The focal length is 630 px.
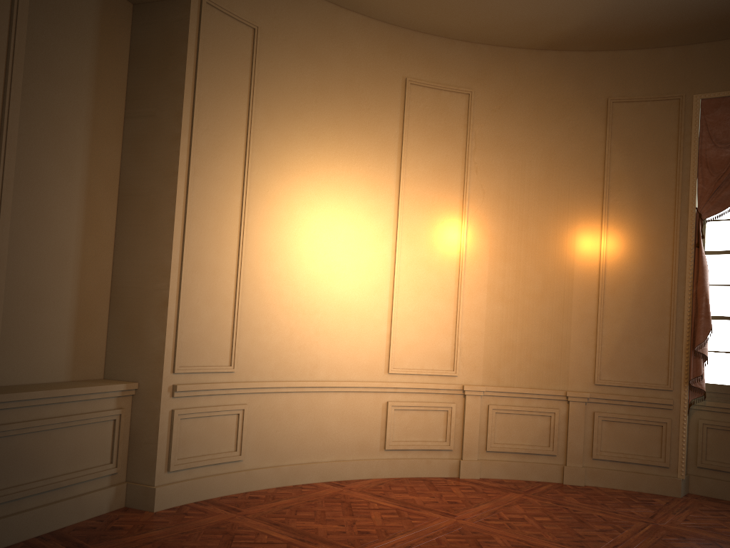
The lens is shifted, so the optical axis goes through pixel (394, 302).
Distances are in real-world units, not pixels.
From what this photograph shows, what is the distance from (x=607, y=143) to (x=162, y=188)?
4.17m

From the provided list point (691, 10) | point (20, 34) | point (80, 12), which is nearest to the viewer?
point (20, 34)

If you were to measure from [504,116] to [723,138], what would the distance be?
2028mm

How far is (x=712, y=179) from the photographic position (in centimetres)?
586

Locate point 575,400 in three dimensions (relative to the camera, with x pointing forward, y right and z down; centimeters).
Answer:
(608, 175, 94)

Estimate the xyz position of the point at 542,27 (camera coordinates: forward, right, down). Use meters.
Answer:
(5.88, 1.38, -2.56)

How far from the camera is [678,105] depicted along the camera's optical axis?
6042 mm

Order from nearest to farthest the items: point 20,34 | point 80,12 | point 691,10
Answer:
point 20,34, point 80,12, point 691,10

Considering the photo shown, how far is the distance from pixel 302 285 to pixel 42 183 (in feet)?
6.97

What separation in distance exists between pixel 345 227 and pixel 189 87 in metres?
1.77

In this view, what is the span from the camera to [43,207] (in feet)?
13.6

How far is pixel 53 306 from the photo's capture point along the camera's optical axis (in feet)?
13.9

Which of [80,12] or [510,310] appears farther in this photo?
[510,310]

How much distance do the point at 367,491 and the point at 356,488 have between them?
12 centimetres

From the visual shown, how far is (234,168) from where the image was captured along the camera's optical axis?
500 centimetres

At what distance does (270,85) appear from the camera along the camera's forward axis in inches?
207

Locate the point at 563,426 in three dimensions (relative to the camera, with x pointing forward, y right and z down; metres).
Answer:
(6.15, 1.65, 1.20)

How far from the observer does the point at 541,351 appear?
620 centimetres

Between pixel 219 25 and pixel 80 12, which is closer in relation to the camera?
pixel 80 12

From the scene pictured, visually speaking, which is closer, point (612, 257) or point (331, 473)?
point (331, 473)

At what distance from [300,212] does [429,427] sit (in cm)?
236

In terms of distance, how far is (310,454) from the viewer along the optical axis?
555 centimetres

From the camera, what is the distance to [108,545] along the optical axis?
3756 millimetres
